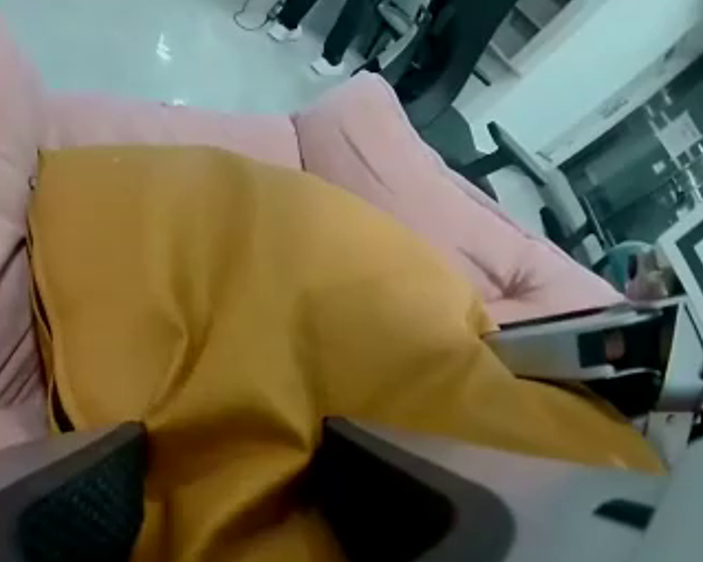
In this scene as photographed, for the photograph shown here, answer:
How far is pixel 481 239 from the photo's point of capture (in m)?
0.413

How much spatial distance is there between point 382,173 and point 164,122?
1.038 feet

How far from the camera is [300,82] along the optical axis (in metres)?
1.559

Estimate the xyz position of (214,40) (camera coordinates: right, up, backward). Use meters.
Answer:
(-0.566, 1.164, -1.286)

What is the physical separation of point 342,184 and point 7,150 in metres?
0.400

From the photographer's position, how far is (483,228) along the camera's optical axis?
0.420m

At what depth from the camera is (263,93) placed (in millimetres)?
1325

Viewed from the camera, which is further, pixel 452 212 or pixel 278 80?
pixel 278 80

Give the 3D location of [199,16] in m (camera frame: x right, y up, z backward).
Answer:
(-0.663, 1.370, -1.298)

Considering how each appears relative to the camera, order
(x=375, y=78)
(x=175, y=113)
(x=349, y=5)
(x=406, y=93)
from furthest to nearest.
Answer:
(x=349, y=5) > (x=406, y=93) > (x=375, y=78) > (x=175, y=113)

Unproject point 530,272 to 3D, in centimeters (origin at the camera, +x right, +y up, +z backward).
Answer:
(20.1, 0.8, -38.7)

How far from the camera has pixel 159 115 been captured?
395 mm

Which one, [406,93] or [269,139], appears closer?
[269,139]

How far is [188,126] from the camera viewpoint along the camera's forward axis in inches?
16.60

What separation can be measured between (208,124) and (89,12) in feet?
4.258

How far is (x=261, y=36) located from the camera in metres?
1.550

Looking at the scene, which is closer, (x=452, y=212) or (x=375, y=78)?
(x=452, y=212)

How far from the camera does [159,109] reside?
404mm

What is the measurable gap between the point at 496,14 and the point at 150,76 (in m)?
1.122

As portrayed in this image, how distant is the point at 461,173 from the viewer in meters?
0.944

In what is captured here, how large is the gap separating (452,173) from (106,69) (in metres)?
1.200

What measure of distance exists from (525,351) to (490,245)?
0.725 feet

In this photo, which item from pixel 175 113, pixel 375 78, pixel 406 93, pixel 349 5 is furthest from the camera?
pixel 349 5
